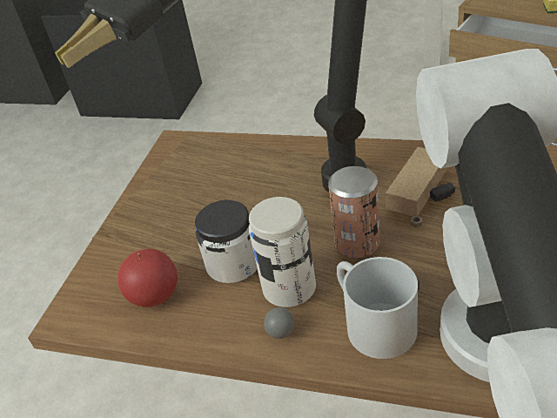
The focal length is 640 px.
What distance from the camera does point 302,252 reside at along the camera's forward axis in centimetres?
80.8

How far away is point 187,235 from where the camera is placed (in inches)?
39.49

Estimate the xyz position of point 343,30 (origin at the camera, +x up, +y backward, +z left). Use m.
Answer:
(0.240, -0.862, -0.087)

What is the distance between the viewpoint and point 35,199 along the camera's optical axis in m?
2.48

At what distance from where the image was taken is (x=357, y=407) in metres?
1.63

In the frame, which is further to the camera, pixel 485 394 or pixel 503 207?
pixel 485 394

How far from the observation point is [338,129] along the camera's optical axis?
3.066 feet

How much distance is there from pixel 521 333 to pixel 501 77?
0.881 feet

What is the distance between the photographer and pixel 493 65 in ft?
2.13

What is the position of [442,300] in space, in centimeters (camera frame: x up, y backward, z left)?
(-12.1, -84.0, -21.5)

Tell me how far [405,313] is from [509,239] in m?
0.21

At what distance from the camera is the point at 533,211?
0.56 m

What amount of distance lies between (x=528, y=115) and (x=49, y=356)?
1642 millimetres

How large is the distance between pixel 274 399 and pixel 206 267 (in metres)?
0.87

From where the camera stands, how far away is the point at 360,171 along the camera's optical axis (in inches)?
34.28
